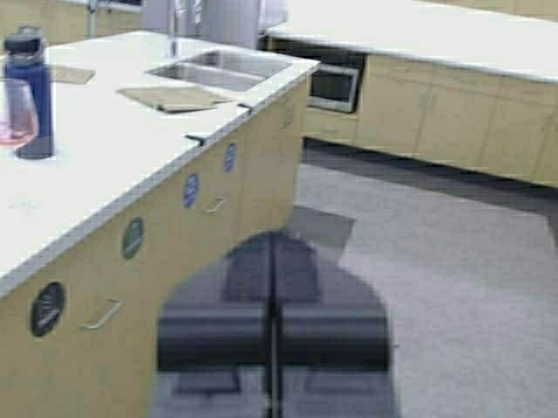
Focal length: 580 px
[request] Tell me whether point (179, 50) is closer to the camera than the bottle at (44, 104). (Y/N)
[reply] N.
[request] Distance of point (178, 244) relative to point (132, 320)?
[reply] 256 millimeters.
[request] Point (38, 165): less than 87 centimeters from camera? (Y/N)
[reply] N.
